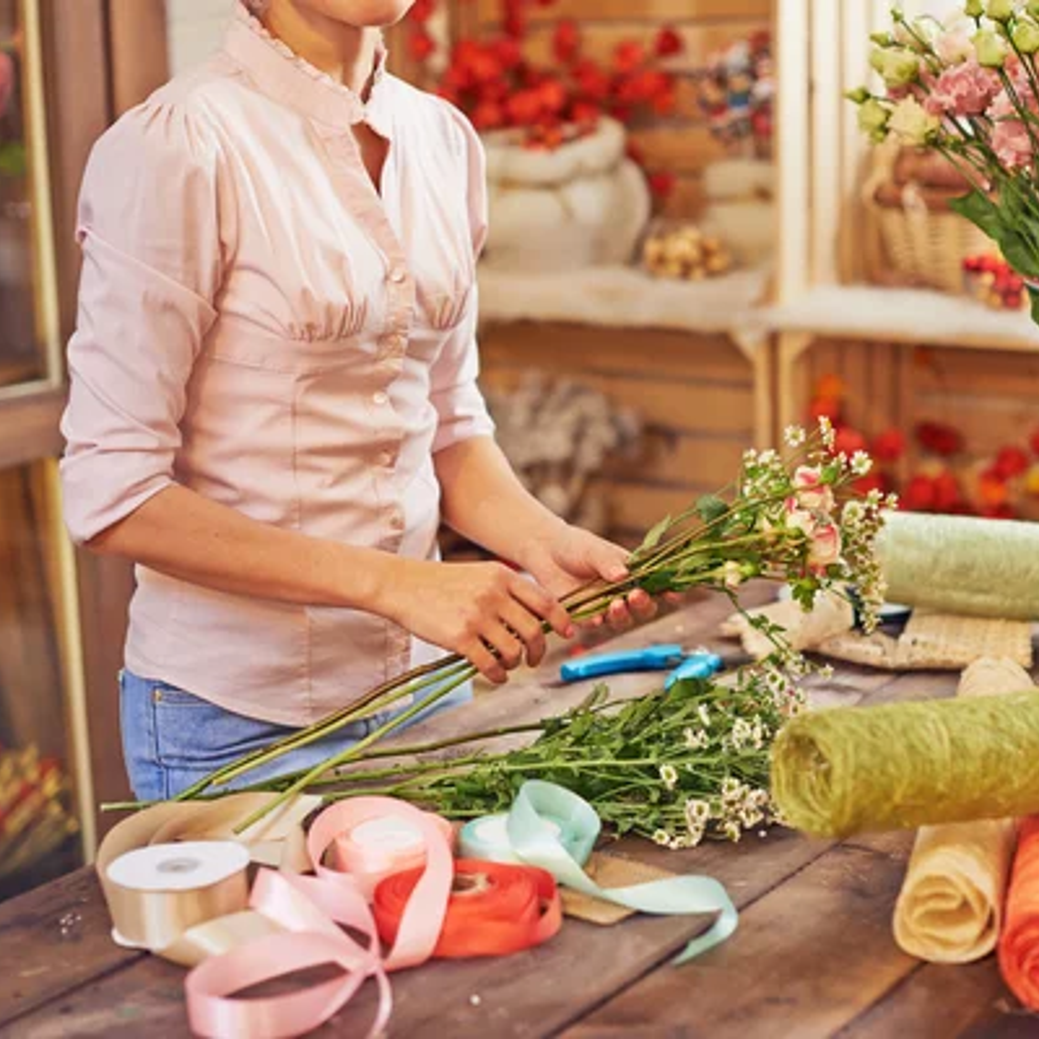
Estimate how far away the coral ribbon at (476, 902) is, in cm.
129.0
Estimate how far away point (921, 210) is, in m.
3.84
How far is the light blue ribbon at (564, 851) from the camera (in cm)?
137.8
